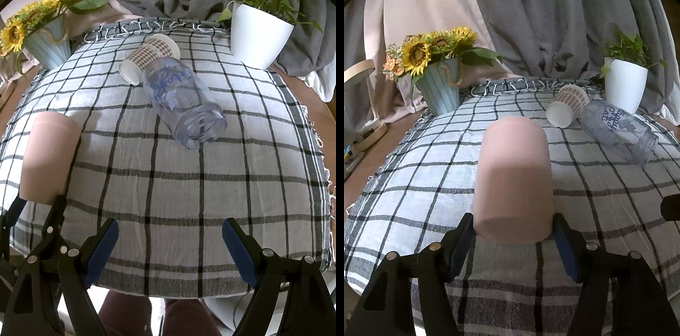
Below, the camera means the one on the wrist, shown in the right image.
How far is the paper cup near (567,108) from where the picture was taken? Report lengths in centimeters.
25.4 cm
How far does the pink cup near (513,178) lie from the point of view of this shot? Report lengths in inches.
4.2 in
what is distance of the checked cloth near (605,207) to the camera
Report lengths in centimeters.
14.6 cm
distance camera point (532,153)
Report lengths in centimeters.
12.3 cm
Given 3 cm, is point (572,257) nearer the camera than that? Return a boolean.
False
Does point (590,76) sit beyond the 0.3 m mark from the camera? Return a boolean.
True
